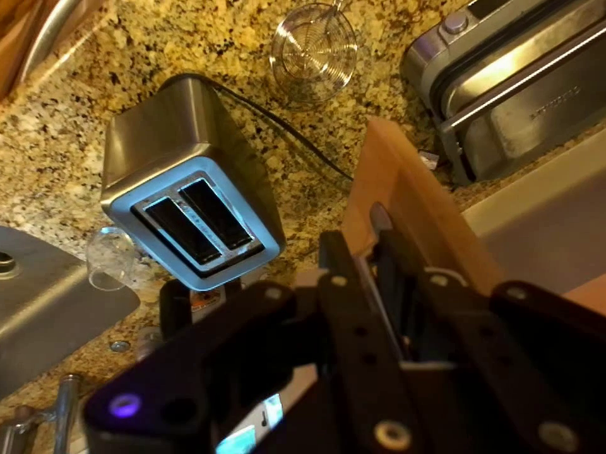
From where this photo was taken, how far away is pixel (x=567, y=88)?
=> Maybe 0.705 meters.
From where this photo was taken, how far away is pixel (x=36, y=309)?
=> Maybe 1.309 meters.
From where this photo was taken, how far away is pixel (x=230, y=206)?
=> Maybe 0.644 meters.
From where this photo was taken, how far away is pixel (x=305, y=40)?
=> Maybe 0.708 meters.
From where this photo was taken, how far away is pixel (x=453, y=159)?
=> Maybe 0.780 meters.
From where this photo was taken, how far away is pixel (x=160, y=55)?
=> Maybe 0.669 meters.
